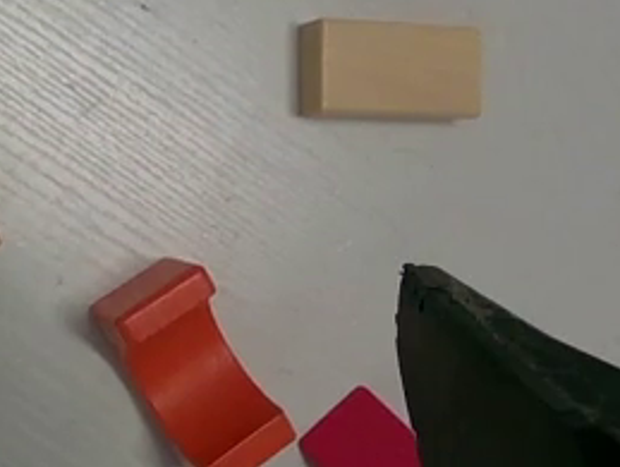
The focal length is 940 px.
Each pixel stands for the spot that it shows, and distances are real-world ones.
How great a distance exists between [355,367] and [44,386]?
0.339ft

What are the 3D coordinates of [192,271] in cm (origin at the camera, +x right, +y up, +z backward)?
(-3.3, -1.1, -26.1)

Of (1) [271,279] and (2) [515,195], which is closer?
(1) [271,279]

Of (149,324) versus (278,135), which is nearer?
(149,324)

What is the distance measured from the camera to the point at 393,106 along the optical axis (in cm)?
30.3

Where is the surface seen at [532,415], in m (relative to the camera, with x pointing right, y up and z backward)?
(0.022, -0.018, -0.098)

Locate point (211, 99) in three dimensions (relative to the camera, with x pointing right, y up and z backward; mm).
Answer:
(-31, 42, -289)

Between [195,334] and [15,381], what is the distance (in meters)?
0.054

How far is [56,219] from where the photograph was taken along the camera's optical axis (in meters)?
0.269

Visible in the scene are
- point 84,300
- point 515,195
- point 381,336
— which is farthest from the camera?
point 515,195

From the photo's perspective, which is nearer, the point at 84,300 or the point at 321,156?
the point at 84,300

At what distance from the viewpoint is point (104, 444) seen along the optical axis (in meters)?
0.280

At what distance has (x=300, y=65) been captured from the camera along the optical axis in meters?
0.301

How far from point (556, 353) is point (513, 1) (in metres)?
0.252

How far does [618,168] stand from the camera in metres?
0.364

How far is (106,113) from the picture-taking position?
0.898 feet

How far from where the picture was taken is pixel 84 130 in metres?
0.271

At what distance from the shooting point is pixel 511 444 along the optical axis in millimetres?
105

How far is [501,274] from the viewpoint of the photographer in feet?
1.124

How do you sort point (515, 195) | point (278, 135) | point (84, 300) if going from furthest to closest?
point (515, 195) → point (278, 135) → point (84, 300)

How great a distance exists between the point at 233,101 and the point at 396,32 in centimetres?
5.6

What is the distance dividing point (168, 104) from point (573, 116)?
0.505 feet
